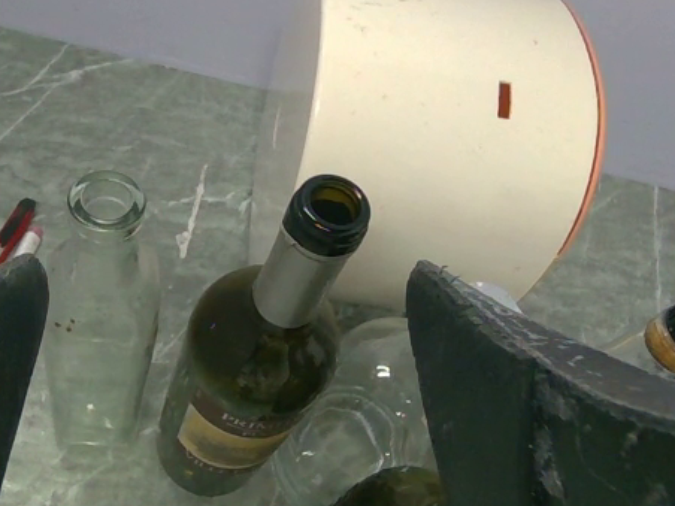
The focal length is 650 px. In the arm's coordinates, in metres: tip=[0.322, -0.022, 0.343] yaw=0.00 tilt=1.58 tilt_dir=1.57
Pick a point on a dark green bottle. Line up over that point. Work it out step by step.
Dark green bottle: at (254, 369)
Going straight down, the gripper lands: below the image
Error right in the image ≈ 0.039 m
Error up in the image ≈ 0.041 m
Image right, in the arm's axes = (cos(yaw), sin(yaw)) = (cos(0.00), sin(0.00)) = (1.000, 0.000)
Image up, in the arm's axes = (-sin(yaw), cos(yaw)) = (0.000, 1.000)
Move = error right × image right + error up × image up = 0.039 × (1.000, 0.000) + 0.041 × (0.000, 1.000) = (0.039, 0.041) m
Goal = tip + move = (0.322, -0.022) + (0.039, 0.041) = (0.361, 0.019) m
Length of the move = √(0.039² + 0.041²) = 0.057 m
Already lined up (within 0.02 m)? 0.057 ≥ 0.02, so no
